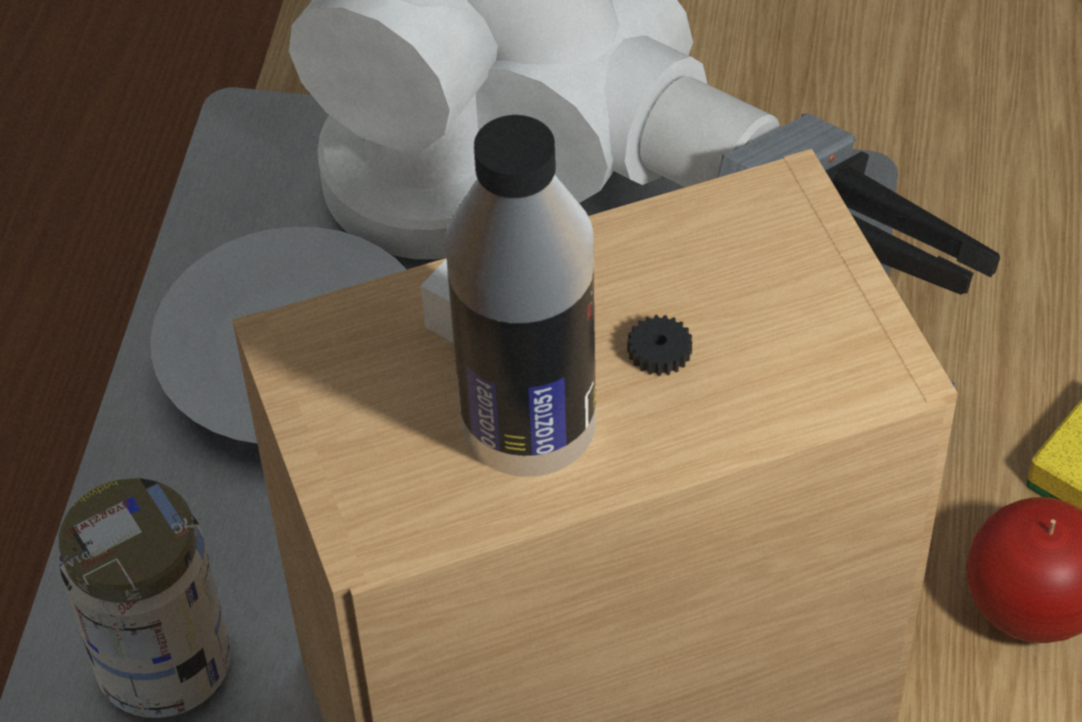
The true width of the gear is 2.8 centimeters.
The real-world width of the bottle seen at 522,305 is close to 5.6 centimeters.
Straight-line distance, the gear seen at 659,345 to the jar seen at 144,597: 30.8 centimeters.
